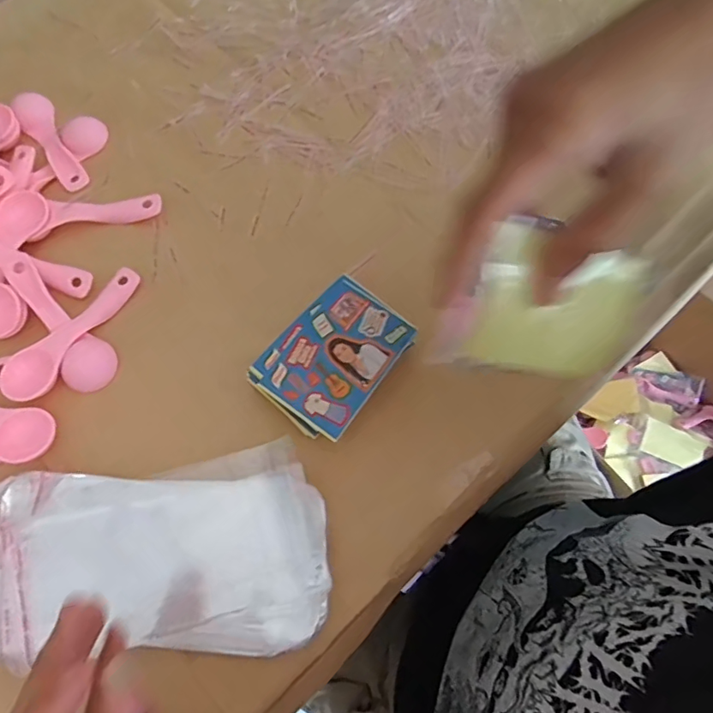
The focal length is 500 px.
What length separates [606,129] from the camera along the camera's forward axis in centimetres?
18.3

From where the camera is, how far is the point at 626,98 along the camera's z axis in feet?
0.56

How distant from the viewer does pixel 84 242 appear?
0.36 metres

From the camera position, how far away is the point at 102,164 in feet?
1.28

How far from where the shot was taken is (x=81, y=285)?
1.145ft

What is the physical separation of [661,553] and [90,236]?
1.403ft

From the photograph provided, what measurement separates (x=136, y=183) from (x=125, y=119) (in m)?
0.07

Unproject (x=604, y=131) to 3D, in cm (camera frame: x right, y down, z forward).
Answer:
(8.8, -8.0, 18.3)

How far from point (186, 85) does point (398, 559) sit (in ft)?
1.33

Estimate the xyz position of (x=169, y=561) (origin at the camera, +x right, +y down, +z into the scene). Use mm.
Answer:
(-108, 118, 285)

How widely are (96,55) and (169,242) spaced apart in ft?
0.69

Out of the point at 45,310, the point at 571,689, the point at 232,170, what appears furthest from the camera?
the point at 232,170

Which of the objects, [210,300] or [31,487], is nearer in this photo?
[31,487]

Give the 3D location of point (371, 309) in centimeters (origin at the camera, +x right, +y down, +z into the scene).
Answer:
(0.9, -3.1, 33.0)

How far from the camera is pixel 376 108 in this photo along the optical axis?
0.42 meters

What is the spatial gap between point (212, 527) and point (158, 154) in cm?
29.1

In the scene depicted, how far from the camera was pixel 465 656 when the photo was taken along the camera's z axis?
0.41 metres

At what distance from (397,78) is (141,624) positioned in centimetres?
44.0

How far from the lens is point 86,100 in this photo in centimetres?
41.2

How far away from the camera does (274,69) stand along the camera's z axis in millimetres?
424

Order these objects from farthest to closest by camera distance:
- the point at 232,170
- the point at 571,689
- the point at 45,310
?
the point at 232,170
the point at 45,310
the point at 571,689

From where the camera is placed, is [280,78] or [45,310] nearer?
[45,310]
